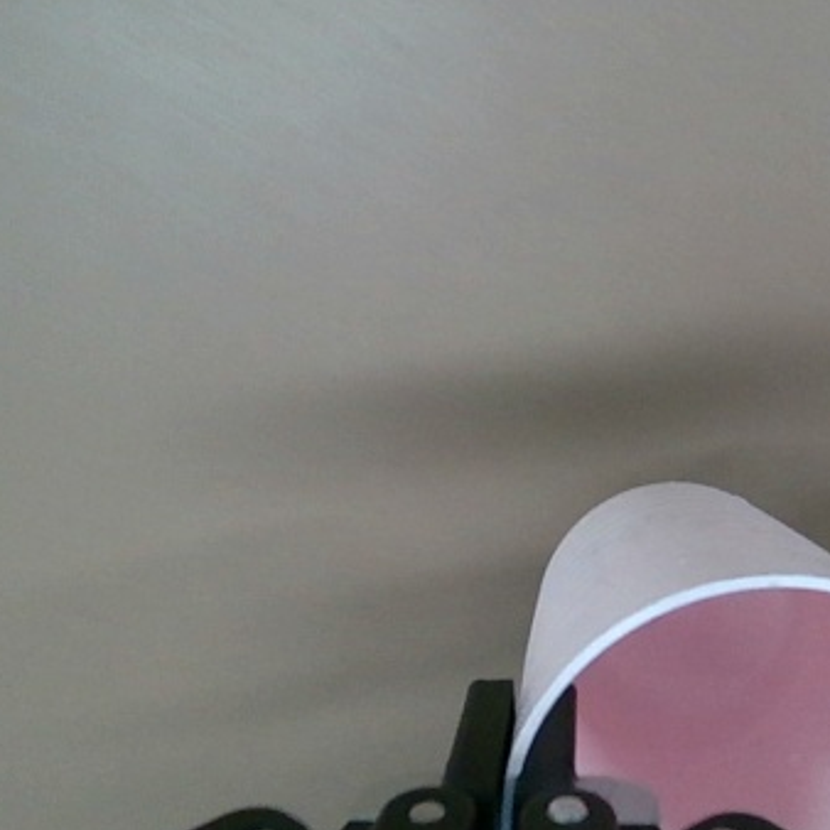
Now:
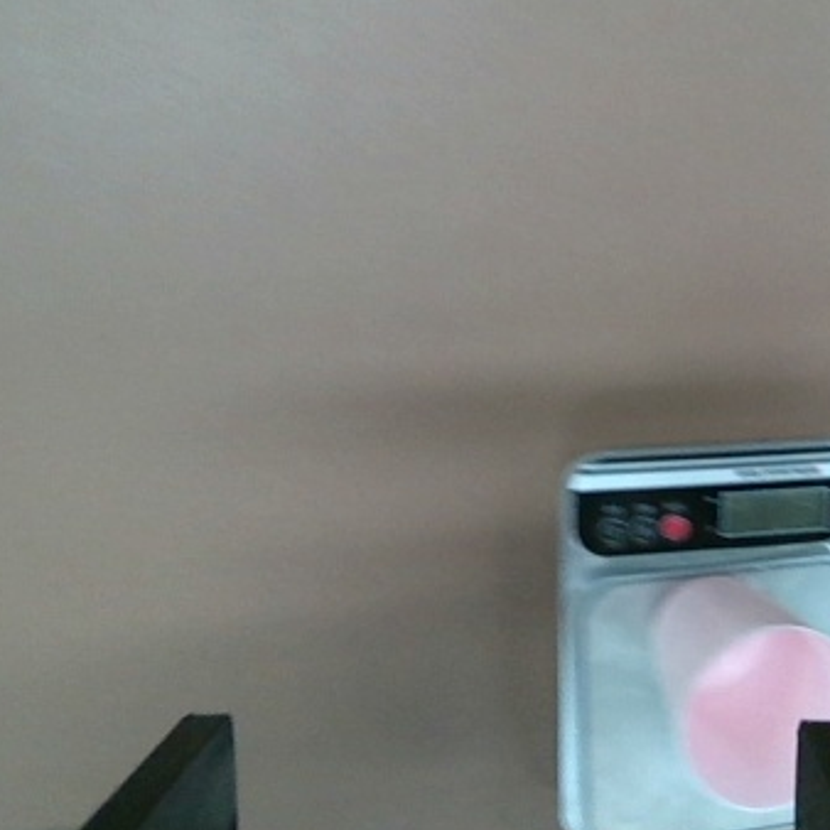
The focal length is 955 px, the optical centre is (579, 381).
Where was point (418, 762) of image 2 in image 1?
out of view
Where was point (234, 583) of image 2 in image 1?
[416, 691]
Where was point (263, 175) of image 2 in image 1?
[417, 136]
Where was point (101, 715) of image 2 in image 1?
out of view
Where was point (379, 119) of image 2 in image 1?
[568, 42]
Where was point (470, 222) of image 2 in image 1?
[699, 175]
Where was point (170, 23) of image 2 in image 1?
out of view
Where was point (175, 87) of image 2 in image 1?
[290, 24]
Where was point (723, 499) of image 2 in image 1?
out of view
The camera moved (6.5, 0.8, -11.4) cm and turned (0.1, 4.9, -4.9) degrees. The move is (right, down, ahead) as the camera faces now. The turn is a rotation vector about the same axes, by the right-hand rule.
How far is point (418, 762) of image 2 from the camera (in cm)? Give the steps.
Match in image 1: out of view, so can't triangulate
Estimated depth ~ 46.4 cm
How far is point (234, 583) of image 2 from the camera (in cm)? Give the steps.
Match in image 1: (416, 691)
Lens distortion: small
With the camera's turn undone = (416, 691) rotated by (-0.1, -4.9, 4.9) degrees = (304, 680)
Disparity in y = 680 - 583 = 97 px
Pixels from centre = 680 - 381 = 299 px
Depth = (focal length * move down - pixels from centre * move ahead) / disparity = (955 * 0.8 - 299 * (-11.4)) / 97 = (764 - (-3408.6)) / 97 = 4172.6 / 97 = 43.0 cm
